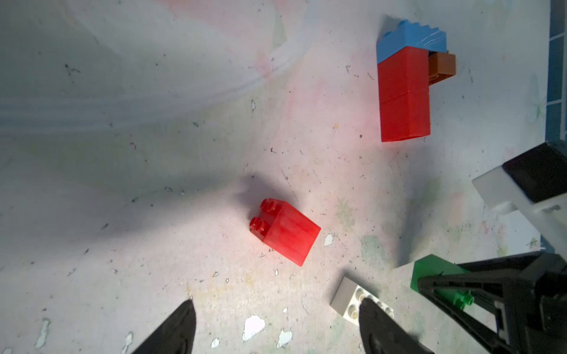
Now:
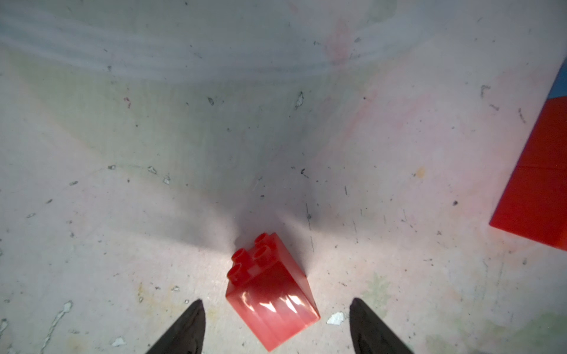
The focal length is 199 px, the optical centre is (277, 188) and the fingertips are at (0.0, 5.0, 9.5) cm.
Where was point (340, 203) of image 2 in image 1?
[301, 161]
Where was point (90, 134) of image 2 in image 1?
[109, 181]
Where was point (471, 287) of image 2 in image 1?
[389, 182]
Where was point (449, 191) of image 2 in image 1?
[355, 130]
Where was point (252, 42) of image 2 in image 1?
[210, 77]
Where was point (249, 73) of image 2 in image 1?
[215, 97]
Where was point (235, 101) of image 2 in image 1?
[212, 118]
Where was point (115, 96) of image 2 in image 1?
[122, 144]
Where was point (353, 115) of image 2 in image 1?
[287, 104]
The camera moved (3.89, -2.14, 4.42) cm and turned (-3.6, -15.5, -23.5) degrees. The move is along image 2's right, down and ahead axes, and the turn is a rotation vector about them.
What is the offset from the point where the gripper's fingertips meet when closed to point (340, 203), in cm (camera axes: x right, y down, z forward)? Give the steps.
In image 1: (301, 161)
Lens distortion: small, but non-square pixels can throw off triangulation
Estimated depth ≈ 12.0 cm
Right of the camera = (x - centre x) · depth / focal length = (340 - 277) · 12.0 / 199 = 3.8 cm
Down from the camera = (y - centre y) · depth / focal length = (203 - 188) · 12.0 / 199 = 0.9 cm
Offset = (right, down, depth) - fingertips = (3.8, 0.9, 12.0) - (0.0, 5.0, 9.5) = (3.8, -4.1, 2.5) cm
Would the fingertips close on that exact spot? no
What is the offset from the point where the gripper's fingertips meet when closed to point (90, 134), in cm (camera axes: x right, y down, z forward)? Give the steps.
In image 1: (109, 181)
Lens distortion: small
Without the rotation = (109, 181) rotated by (3.6, 15.5, 23.5) degrees = (199, 124)
Parallax in x = 199 - 90 = 109 px
Pixels from centre = 199 - 277 = -78 px
Depth = (focal length · move right - pixels from centre · move ahead) / parallax = (199 · 3.89 - (-78) · 4.42) / 109 = (774.11 - (-344.76)) / 109 = 1118.87 / 109 = 10.3 cm
Right of the camera = (x - centre x) · depth / focal length = (90 - 277) · 10.3 / 199 = -9.7 cm
Down from the camera = (y - centre y) · depth / focal length = (134 - 188) · 10.3 / 199 = -2.8 cm
Offset = (right, down, depth) - fingertips = (-9.7, -2.8, 10.3) - (0.0, 5.0, 9.5) = (-9.7, -7.8, 0.8) cm
Would the fingertips close on that exact spot? no
